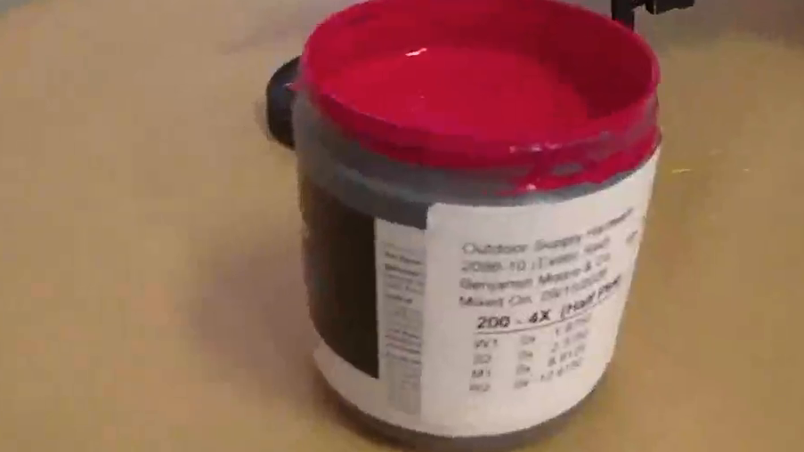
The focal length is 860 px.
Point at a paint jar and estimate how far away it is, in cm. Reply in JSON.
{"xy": [492, 87], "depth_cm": 18.2}
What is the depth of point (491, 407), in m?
0.178
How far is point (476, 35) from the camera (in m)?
0.192
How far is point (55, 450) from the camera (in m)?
0.188
